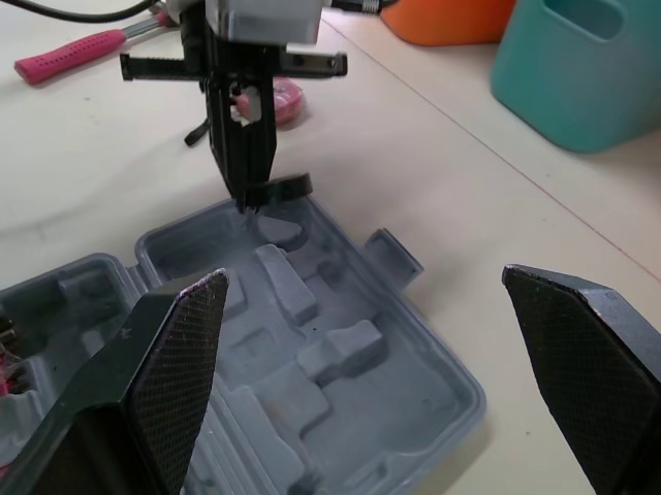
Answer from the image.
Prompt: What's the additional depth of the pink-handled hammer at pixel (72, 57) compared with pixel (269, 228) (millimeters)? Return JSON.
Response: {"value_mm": 95}

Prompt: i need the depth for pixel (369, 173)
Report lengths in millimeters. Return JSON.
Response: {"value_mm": 329}

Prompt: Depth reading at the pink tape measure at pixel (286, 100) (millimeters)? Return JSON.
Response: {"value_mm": 354}

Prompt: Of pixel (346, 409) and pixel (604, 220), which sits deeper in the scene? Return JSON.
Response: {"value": "pixel (604, 220)"}

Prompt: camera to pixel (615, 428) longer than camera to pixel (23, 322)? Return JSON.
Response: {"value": false}

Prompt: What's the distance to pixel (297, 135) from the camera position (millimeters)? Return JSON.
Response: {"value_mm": 349}

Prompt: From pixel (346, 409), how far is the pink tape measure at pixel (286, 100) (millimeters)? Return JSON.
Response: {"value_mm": 261}

